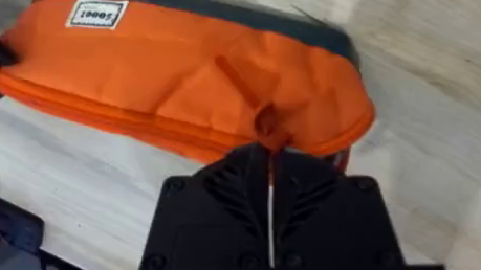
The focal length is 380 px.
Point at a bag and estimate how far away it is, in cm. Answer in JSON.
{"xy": [203, 75], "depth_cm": 20.6}
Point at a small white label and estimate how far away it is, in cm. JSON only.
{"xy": [96, 13], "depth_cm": 22.9}
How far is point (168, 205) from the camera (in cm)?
13.5
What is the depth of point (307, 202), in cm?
13.6
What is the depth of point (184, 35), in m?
0.218
